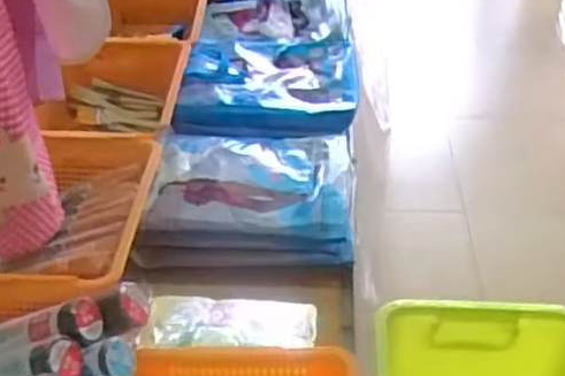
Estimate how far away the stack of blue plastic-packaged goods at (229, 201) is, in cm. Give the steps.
Edge pixels: (147, 201), (352, 201)
True span ≈ 33.3 cm
Span in pixels = 352 - 147 = 205 px
Focal length ≈ 740 px
Depth = focal length · true span / span in pixels = 740 · 33.3 / 205 = 120.2 cm
